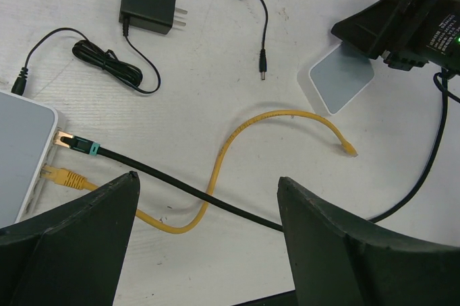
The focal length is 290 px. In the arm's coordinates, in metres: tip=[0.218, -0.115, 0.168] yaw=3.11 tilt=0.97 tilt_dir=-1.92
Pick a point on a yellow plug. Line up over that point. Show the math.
Yellow plug: at (62, 176)
Spot straight below the gripper: (148, 166)
Offset right in the image ≈ -0.074 m
Offset up in the image ≈ -0.006 m
Image right, in the arm's axes = (cos(yaw), sin(yaw)) = (cos(3.11), sin(3.11)) = (-1.000, 0.032)
Image up, in the arm's axes = (-sin(yaw), cos(yaw)) = (-0.032, -1.000)
Move = offset right × image right + offset up × image up = -0.074 × (-1.000, 0.032) + (-0.006) × (-0.032, -1.000) = (0.074, 0.004) m
Target = tip + move = (0.218, -0.115) + (0.074, 0.004) = (0.292, -0.111) m
Distance to move = √(0.074² + 0.004²) = 0.074 m
Lined up before moving (within 0.02 m)? 0.074 ≥ 0.02, so no
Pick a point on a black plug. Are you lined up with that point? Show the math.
Black plug: at (148, 9)
Spot straight below the gripper: (148, 166)
Offset right in the image ≈ -0.007 m
Offset up in the image ≈ 0.147 m
Image right, in the arm's axes = (cos(yaw), sin(yaw)) = (cos(3.11), sin(3.11)) = (-1.000, 0.032)
Image up, in the arm's axes = (-sin(yaw), cos(yaw)) = (-0.032, -1.000)
Move = offset right × image right + offset up × image up = -0.007 × (-1.000, 0.032) + 0.147 × (-0.032, -1.000) = (0.002, -0.147) m
Target = tip + move = (0.218, -0.115) + (0.002, -0.147) = (0.220, -0.262) m
Distance to move = √(0.002² + (-0.147)²) = 0.147 m
Lined up (within 0.02 m)? 0.147 ≥ 0.02, so no
